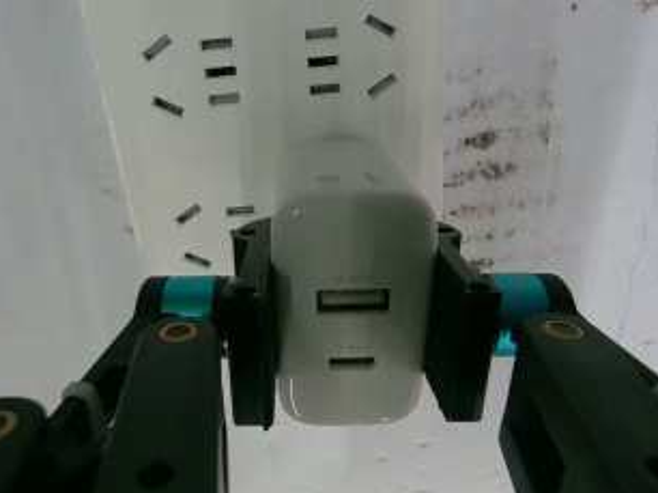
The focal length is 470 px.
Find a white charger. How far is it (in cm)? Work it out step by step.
Location: (355, 220)
Edge pixels: (276, 283), (428, 283)
Span in the image = 428 − 276 = 152 px
Physical span ≈ 3.0 cm
Distance from the camera = focal length × physical span / span in the image = 470 × 3.0 / 152 = 9.3 cm
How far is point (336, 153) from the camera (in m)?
0.101
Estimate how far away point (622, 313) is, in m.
0.179
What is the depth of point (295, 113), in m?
0.119
